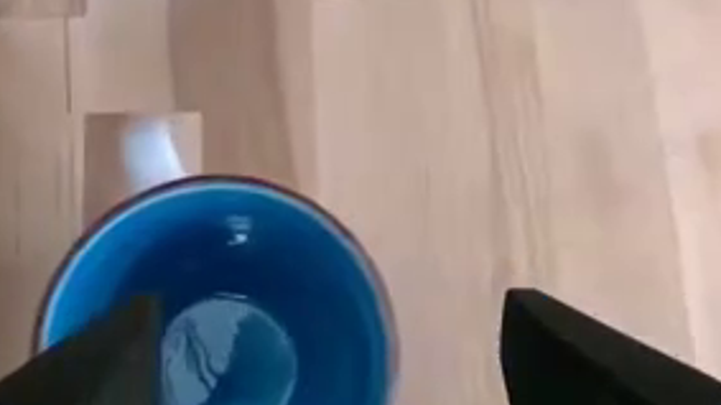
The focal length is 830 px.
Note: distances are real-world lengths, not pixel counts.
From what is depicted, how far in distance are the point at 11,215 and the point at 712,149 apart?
0.269 meters

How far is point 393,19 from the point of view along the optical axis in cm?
33.2

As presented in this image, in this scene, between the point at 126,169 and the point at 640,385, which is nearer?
the point at 640,385

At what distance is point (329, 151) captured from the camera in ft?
1.036

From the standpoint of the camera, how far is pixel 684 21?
0.349 meters

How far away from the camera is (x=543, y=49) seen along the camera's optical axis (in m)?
0.338

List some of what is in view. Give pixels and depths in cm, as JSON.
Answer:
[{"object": "blue mug", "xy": [222, 360], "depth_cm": 28.4}]

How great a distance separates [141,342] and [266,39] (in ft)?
0.811

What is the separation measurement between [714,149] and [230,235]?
8.07 inches

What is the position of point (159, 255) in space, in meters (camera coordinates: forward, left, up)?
(0.230, 0.057, -0.015)

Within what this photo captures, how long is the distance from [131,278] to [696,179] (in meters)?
0.223

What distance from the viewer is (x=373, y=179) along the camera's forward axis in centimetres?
31.6

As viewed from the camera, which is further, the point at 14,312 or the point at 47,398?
the point at 14,312

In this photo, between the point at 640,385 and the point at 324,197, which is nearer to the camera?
the point at 640,385

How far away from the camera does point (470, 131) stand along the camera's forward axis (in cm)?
32.5

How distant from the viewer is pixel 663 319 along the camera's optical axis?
0.320 meters

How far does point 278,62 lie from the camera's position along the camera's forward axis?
32.1 cm

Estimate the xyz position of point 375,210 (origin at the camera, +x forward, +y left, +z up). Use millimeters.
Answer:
(313, -5, -3)
